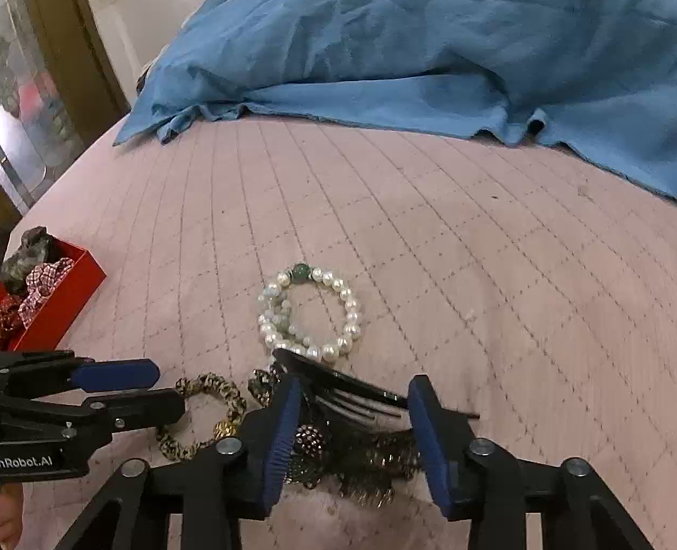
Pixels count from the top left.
Between point (568,196) and point (307,459), the more distant from the lens is point (568,196).
The camera sees point (399,241) at a depth of 0.223 metres.
The range from the camera to point (552,449) is 0.116 metres.
For point (213,96) versus point (140,400), closer to the camera is point (140,400).
The estimated depth of point (322,517) from the camera is 0.120 metres.
